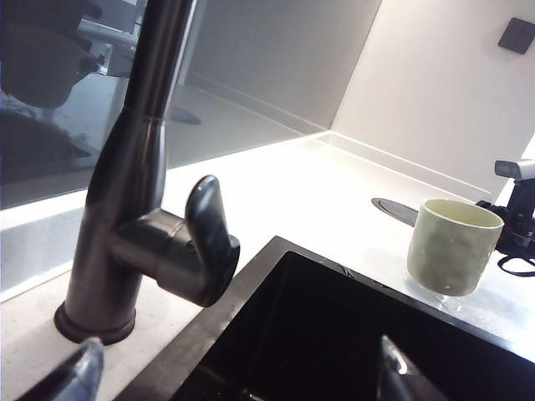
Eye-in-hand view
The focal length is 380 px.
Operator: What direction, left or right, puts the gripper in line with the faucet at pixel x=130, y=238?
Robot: left
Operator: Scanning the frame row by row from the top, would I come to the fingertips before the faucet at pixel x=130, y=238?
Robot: no
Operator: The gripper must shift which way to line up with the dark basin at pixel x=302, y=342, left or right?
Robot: right
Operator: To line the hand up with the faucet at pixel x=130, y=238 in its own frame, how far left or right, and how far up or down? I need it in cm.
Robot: left 7.2, down 4.2
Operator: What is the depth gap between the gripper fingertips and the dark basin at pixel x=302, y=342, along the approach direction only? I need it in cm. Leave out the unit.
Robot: 25.6
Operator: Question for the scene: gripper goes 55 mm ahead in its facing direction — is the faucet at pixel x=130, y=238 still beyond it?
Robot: yes
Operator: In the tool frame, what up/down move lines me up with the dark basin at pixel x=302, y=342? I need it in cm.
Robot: down 29.3
